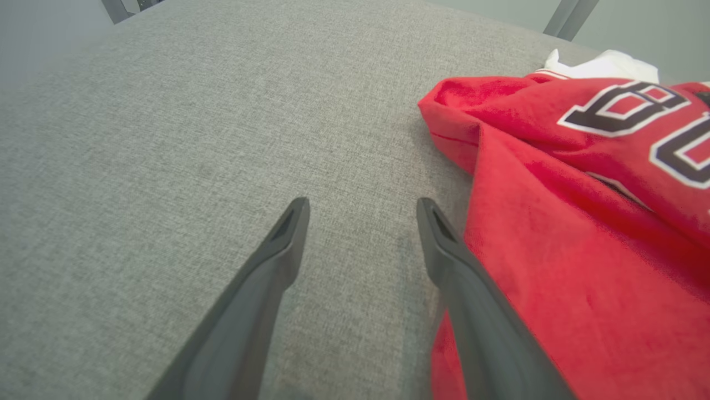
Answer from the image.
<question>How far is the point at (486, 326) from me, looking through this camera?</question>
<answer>Approx. 2.4 inches.</answer>
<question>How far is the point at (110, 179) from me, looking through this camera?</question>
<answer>Approx. 4.9 inches.</answer>
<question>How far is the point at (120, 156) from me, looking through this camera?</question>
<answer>Approx. 5.2 inches.</answer>
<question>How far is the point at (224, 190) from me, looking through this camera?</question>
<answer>Approx. 5.0 inches.</answer>
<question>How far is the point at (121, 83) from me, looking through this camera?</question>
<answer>Approx. 6.5 inches.</answer>
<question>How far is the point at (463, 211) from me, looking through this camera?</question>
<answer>Approx. 5.1 inches.</answer>
